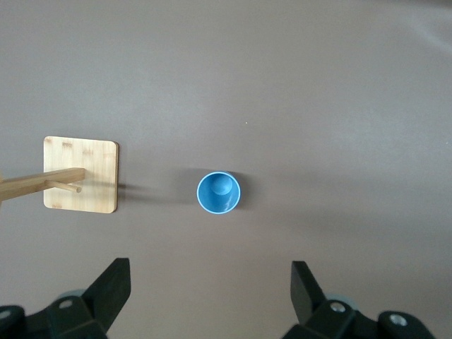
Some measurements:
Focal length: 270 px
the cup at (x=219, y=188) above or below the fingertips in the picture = above
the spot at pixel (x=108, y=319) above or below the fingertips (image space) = below
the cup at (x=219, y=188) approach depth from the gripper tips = 43.6 centimeters
